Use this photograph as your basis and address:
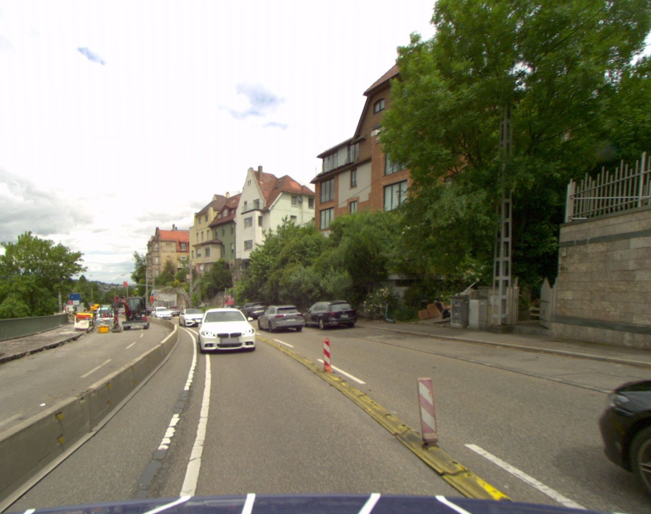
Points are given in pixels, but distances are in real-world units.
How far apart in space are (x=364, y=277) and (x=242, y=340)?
1246 centimetres

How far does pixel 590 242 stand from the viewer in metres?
11.6

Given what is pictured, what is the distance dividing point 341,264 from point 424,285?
800 centimetres

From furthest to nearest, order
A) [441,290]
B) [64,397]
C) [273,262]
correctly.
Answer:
1. [273,262]
2. [441,290]
3. [64,397]

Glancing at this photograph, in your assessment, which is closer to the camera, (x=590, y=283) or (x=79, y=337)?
(x=590, y=283)

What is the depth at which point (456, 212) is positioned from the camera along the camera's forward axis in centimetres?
1288

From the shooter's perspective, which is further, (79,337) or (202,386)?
(79,337)

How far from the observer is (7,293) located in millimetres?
27410

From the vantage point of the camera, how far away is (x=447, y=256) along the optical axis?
1513 centimetres

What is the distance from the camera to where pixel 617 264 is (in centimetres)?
1075

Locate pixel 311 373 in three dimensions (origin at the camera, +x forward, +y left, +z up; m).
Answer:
(8.05, 0.34, -2.60)

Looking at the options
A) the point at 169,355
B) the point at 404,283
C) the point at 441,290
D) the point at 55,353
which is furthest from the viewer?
the point at 404,283

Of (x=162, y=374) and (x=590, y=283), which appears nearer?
(x=162, y=374)

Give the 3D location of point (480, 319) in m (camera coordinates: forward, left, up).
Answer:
(14.80, -5.51, -2.39)

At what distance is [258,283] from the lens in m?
39.7

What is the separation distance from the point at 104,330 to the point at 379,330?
57.6 ft

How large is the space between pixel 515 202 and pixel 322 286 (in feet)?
41.1

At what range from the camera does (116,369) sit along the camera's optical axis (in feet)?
29.1

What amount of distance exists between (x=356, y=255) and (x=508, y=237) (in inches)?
333

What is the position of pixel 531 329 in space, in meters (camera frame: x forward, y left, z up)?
(13.72, -6.65, -2.52)

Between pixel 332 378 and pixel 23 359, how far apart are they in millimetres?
11732

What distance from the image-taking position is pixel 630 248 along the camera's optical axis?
34.5 ft

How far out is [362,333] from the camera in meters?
17.7
